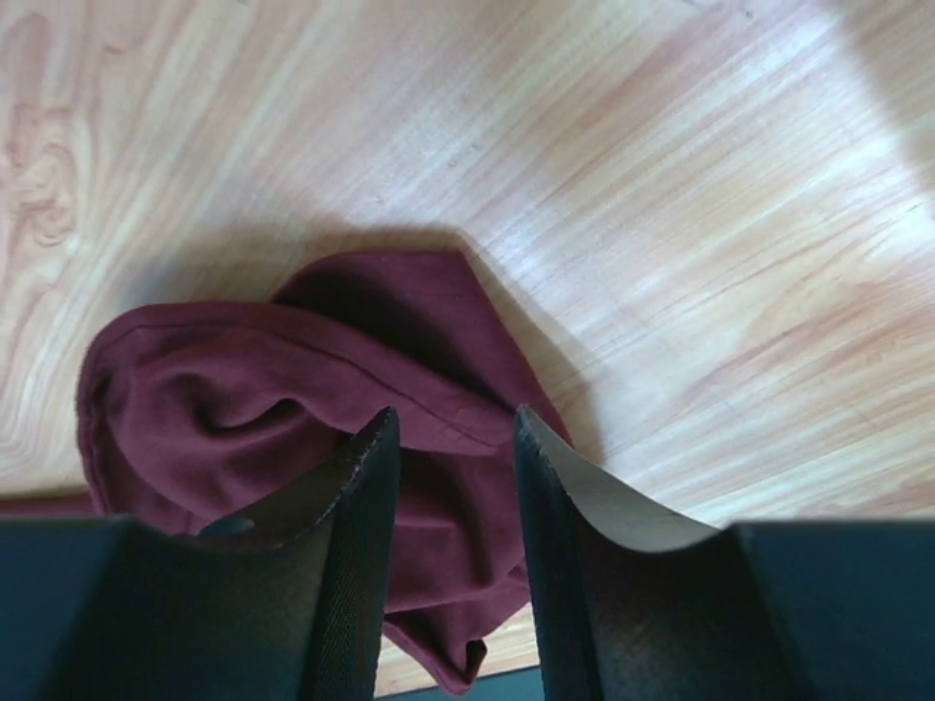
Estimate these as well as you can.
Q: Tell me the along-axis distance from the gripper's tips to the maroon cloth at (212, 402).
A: 0.7 inches
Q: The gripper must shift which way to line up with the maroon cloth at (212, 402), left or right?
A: Left
